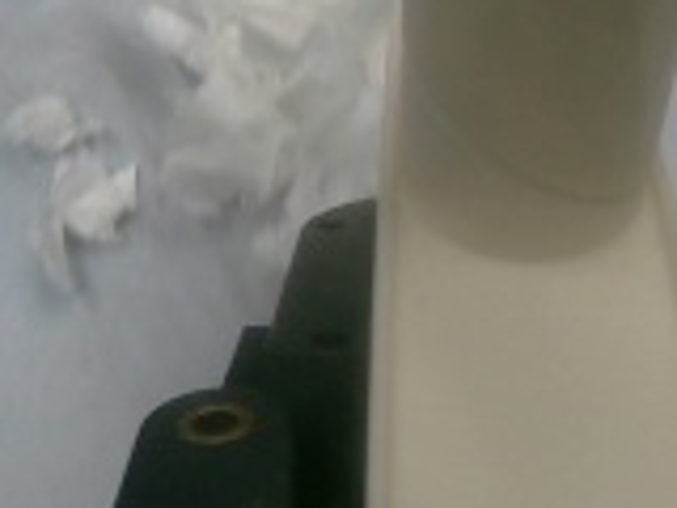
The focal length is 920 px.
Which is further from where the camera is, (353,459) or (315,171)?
(315,171)

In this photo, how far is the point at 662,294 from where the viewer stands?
0.274 feet

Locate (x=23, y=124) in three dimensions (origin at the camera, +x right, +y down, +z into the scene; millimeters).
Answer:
(-69, -28, 209)

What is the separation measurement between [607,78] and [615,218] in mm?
16

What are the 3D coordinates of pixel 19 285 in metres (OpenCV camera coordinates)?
(-0.062, 0.006, 0.187)

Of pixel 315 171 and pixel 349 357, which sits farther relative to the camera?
pixel 315 171

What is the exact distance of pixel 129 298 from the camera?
0.18m

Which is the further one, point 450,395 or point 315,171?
point 315,171

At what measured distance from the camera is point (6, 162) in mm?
204

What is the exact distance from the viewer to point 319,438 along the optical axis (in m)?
0.08

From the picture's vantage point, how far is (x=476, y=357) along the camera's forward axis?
0.262ft

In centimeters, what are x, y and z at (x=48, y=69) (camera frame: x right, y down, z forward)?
(-6.6, -4.3, 21.9)

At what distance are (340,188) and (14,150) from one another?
0.235ft

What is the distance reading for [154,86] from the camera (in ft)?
0.70

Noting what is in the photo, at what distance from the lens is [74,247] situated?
191 mm

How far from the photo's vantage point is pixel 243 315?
18.0 cm

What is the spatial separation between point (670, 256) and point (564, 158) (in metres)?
0.01

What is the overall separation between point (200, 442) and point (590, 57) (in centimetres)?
4.6

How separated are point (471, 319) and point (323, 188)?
116 mm

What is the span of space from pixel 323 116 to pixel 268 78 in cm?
1.8

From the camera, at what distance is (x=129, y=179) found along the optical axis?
0.20 metres
